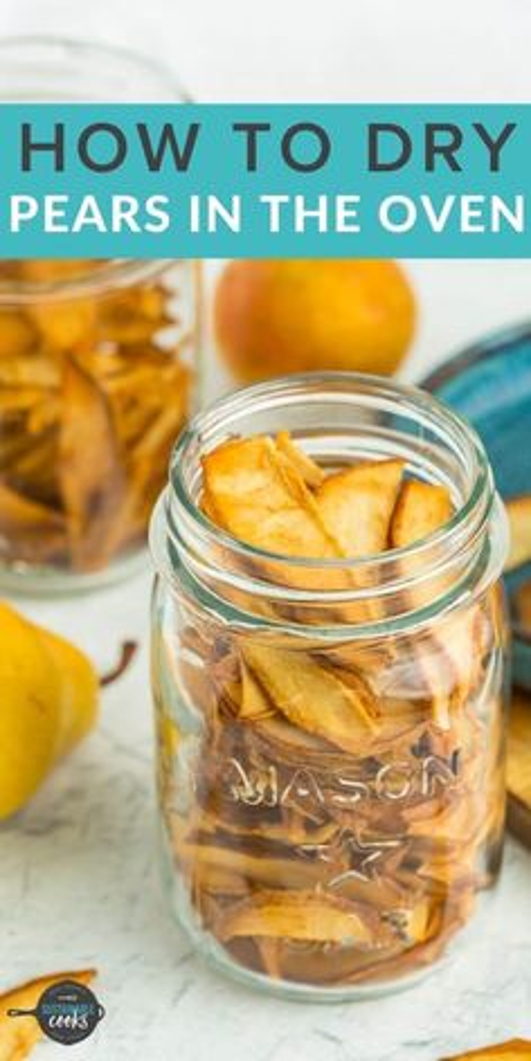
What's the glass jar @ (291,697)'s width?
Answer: 90 mm
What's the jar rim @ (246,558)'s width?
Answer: 85 mm
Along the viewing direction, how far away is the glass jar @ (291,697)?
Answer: 984 mm
